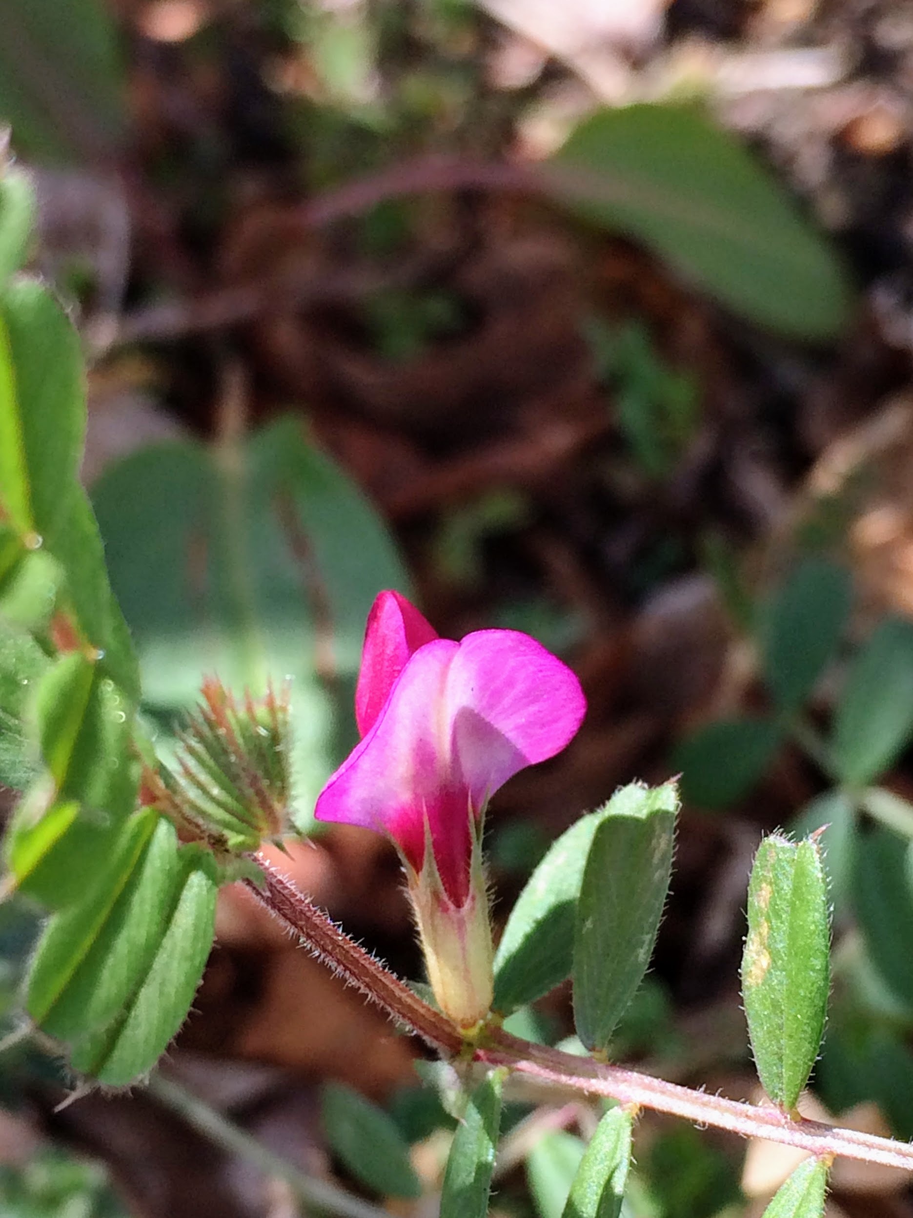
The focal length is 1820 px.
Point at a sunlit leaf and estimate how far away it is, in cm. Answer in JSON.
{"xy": [785, 965], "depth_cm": 8.7}
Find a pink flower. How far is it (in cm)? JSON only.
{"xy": [447, 764], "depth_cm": 8.5}
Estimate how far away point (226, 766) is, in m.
0.082
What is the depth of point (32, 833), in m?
0.069
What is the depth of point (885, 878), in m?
0.123
